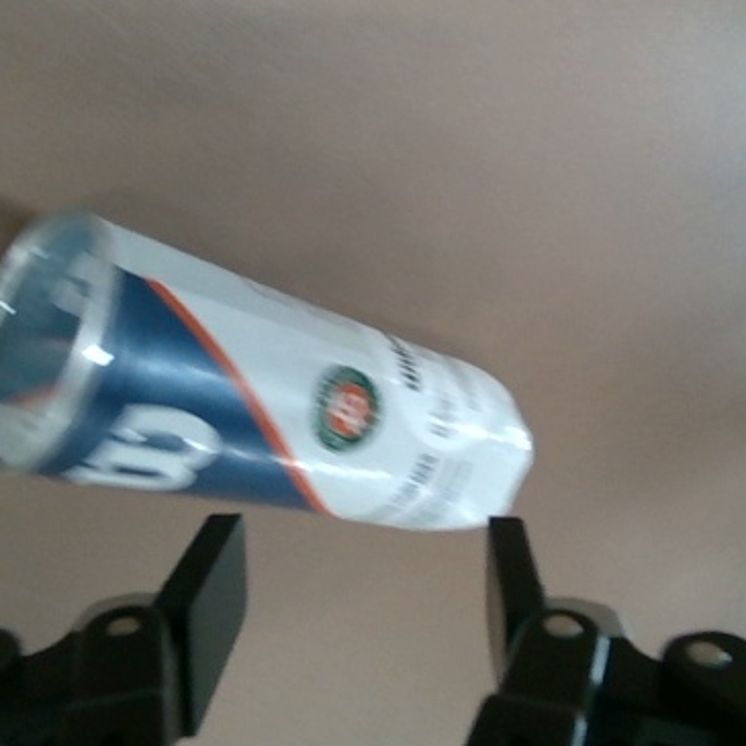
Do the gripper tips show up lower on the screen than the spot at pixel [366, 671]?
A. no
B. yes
A
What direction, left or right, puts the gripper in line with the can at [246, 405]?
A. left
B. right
A
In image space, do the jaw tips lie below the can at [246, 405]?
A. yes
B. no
A
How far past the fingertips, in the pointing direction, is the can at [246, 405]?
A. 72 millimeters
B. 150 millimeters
A
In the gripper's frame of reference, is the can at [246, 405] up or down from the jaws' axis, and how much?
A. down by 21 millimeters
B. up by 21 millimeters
B
